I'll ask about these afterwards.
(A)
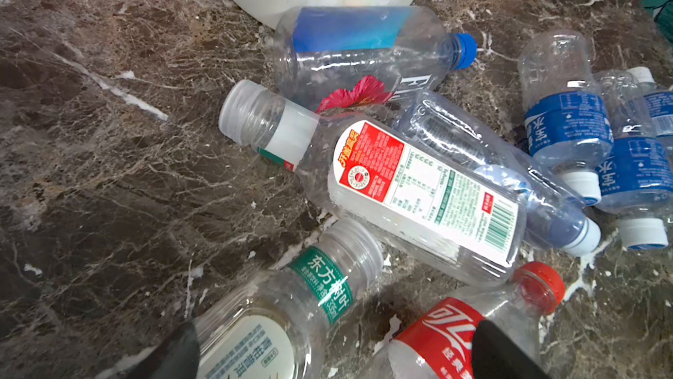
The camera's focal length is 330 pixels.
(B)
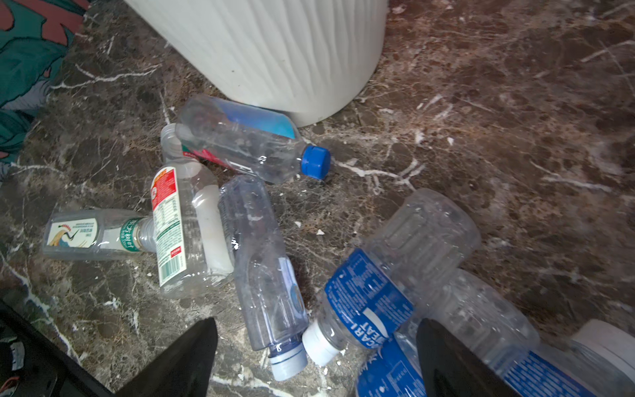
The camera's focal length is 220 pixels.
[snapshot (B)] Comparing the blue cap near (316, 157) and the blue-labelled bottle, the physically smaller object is the blue cap.
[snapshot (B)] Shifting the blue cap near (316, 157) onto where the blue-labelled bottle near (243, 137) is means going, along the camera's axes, 7.3 centimeters to the left, 2.1 centimeters up and 0.7 centimeters forward.
